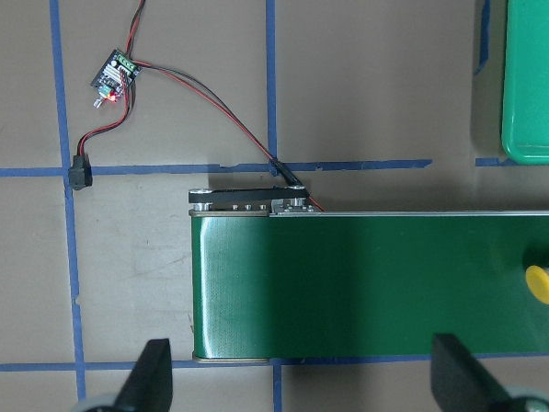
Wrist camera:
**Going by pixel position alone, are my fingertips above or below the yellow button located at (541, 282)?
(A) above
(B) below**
B

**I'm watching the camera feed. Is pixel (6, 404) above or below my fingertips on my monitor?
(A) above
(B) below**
B

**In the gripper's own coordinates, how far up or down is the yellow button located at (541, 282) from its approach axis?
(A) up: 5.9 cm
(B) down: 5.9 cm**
B

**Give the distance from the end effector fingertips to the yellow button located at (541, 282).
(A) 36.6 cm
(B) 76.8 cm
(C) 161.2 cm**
A

